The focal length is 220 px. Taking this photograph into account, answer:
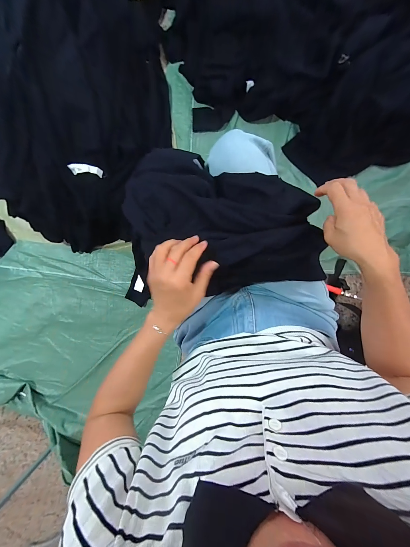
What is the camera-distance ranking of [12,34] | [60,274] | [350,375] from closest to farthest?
[350,375] → [12,34] → [60,274]

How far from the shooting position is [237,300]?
442mm

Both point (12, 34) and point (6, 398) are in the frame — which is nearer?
point (12, 34)

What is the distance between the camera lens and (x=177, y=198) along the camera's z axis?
0.366 m

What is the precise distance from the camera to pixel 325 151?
0.690m

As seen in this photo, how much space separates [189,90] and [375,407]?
3.173 feet

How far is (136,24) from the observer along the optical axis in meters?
0.658

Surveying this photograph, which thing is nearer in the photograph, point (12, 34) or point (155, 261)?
point (155, 261)

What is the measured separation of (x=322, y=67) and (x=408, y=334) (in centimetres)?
69.1

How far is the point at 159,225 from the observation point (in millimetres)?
376

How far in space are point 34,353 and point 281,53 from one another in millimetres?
1393

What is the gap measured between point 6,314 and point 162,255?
3.400 feet

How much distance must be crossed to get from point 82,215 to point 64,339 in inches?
21.28

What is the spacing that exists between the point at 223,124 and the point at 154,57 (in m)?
0.298

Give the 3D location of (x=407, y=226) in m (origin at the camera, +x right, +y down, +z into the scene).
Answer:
(0.650, -0.152, 0.718)

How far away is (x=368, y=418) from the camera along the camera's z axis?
0.212 metres

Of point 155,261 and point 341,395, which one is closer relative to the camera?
point 341,395

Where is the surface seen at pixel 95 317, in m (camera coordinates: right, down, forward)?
(-0.436, 0.175, 0.885)

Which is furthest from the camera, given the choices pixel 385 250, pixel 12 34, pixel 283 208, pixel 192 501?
pixel 12 34

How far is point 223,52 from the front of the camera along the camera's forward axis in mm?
699

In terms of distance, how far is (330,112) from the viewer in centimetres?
62.9

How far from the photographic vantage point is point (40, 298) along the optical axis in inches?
35.45

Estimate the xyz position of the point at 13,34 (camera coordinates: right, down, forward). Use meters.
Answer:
(-0.428, -0.533, 0.499)
